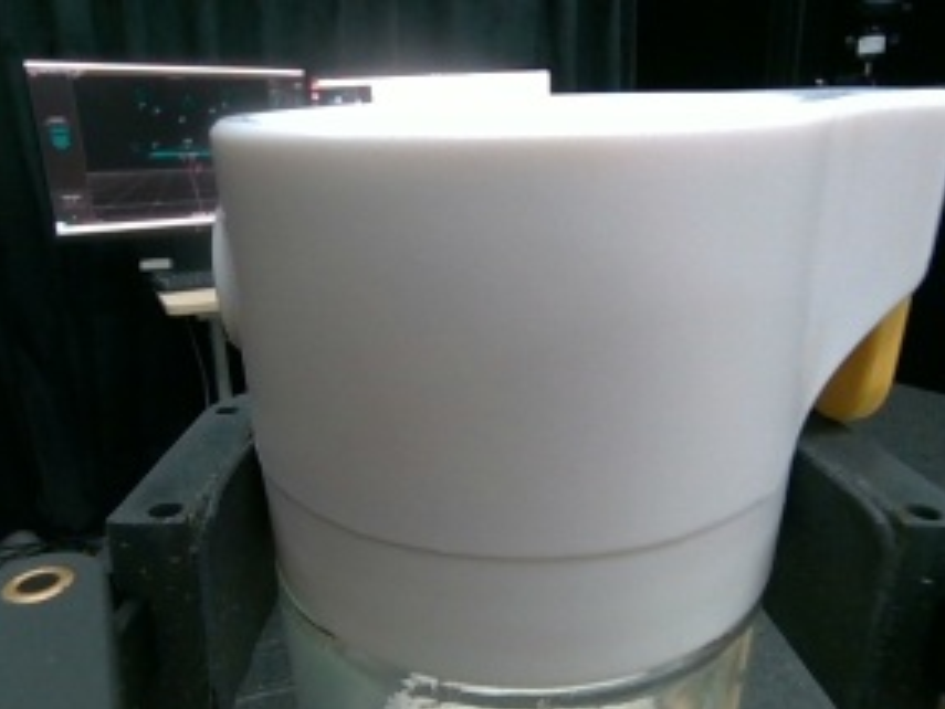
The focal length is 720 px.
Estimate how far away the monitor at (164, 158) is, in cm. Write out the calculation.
Real size: about 34.8 cm
Edges: (164, 67), (164, 230)
Size in pixels = 230 - 67 = 163 px
Distance from the camera = focal length * real size / size in pixels = 720 * 34.8 / 163 = 153.7 cm
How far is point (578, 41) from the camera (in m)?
2.263
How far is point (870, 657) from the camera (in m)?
0.068
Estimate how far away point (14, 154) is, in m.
1.707
